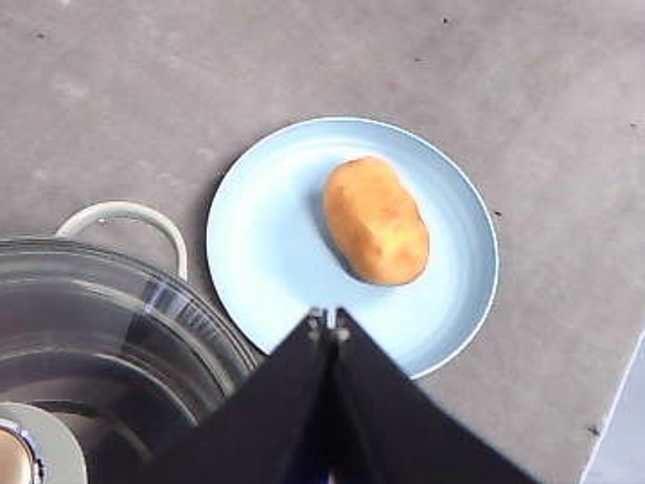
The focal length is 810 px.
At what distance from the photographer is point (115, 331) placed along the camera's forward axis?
0.430 meters

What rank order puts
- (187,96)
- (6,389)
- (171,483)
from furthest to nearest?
(187,96) → (6,389) → (171,483)

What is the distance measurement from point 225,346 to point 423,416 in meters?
0.316

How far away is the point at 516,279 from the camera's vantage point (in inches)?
22.81

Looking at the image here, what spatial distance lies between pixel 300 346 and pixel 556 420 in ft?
1.516

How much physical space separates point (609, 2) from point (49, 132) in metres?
0.487

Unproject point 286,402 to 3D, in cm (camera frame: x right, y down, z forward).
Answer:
(-0.4, 1.9, 10.0)

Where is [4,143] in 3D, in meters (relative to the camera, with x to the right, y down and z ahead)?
(-0.223, -0.070, 0.572)

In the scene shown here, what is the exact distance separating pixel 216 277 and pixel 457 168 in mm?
191

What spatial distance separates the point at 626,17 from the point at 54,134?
1.606ft

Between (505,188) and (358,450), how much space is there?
53.8cm

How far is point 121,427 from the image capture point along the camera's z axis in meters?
0.447

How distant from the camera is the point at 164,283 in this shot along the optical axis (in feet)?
1.339

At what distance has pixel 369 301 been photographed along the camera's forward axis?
0.553 m

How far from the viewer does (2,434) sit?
1.044 feet

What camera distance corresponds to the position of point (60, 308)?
16.55 inches

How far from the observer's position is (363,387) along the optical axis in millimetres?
103

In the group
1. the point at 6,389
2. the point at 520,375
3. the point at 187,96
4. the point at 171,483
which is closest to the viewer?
the point at 171,483

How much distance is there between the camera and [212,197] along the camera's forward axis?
577 millimetres

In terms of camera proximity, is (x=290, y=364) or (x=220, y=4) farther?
(x=220, y=4)

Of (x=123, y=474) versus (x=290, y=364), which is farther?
(x=123, y=474)

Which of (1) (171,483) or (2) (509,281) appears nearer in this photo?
(1) (171,483)

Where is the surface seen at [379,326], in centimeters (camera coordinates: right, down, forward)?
(3.8, 5.6, 54.6)
